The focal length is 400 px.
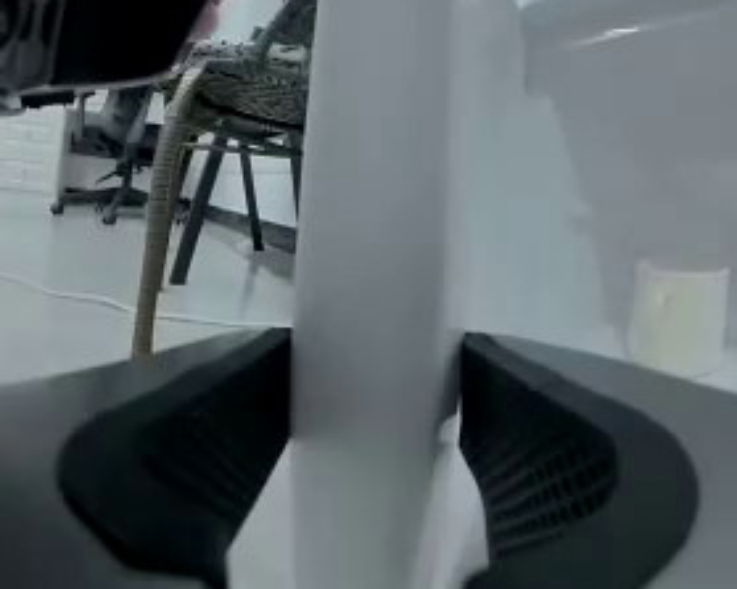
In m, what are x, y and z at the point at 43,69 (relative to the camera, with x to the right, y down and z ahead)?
(-0.091, -0.053, 0.080)

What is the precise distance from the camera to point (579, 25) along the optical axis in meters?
0.223

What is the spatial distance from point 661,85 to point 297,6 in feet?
1.290

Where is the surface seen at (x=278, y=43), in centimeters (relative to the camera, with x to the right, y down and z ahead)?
(-11.3, -29.2, 40.6)

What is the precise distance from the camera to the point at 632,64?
0.215 metres

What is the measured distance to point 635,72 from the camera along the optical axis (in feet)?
0.713

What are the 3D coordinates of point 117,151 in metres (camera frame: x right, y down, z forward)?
(-1.181, -0.581, 1.606)

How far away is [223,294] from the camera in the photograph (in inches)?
37.72

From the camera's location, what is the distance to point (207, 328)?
29.16 inches

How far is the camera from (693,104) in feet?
0.659

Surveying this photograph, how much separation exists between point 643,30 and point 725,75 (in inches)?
2.50

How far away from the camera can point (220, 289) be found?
99.2cm

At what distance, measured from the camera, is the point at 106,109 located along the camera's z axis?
4.972 feet

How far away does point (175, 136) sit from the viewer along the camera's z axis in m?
0.423
